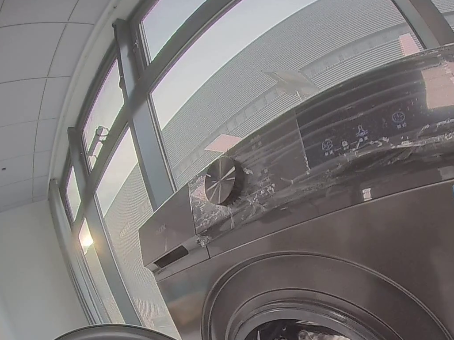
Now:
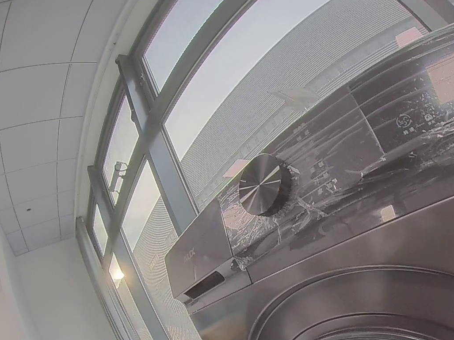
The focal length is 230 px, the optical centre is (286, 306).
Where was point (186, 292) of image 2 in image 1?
[155, 262]
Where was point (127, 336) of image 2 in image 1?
[93, 304]
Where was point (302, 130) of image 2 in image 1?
[256, 141]
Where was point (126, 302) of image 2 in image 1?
[93, 268]
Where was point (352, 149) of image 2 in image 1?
[289, 162]
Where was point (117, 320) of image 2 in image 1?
[84, 287]
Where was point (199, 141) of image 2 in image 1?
[184, 112]
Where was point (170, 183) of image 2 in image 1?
[149, 152]
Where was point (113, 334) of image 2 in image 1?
[79, 302]
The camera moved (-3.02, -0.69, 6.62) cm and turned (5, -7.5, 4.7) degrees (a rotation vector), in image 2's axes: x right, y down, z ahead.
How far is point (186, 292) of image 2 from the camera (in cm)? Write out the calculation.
Same point in image 1: (155, 262)
Lens distortion: too large to triangulate
Depth by eye ≈ 37.2 cm
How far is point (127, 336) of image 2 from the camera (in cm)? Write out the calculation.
Same point in image 1: (93, 304)
Lens distortion: too large to triangulate
Depth by eye ≈ 308.3 cm
